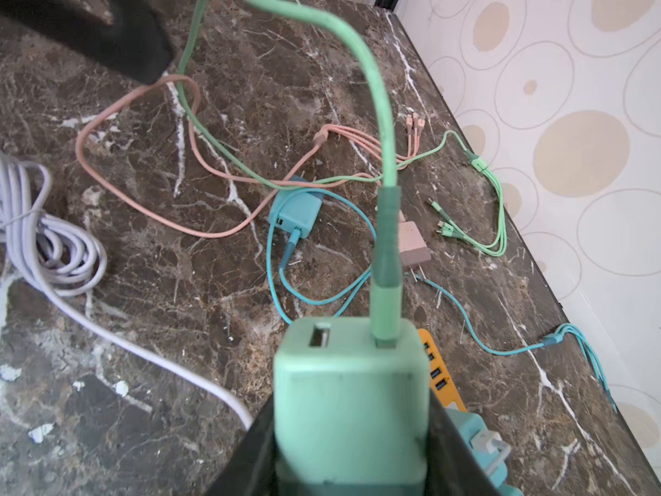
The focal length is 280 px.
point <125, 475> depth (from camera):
18.0 cm
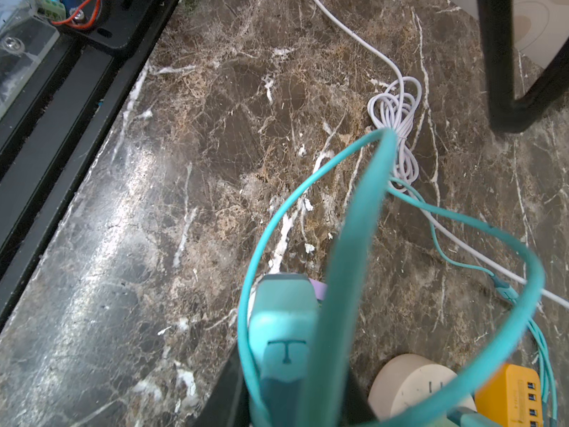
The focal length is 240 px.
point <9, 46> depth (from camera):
17.9 cm
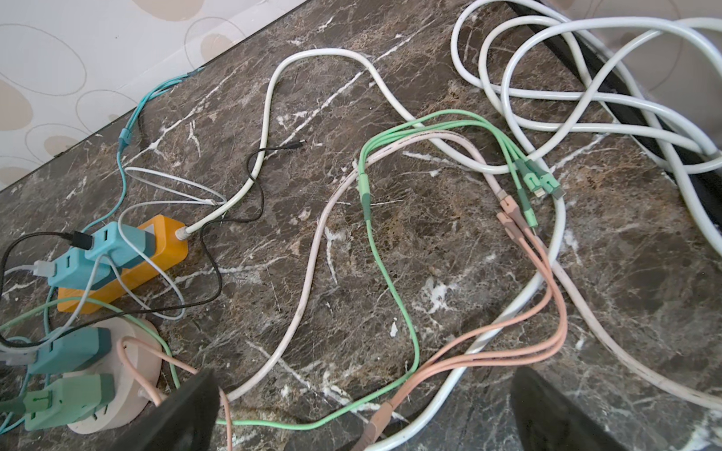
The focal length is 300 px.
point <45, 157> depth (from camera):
55.1 cm
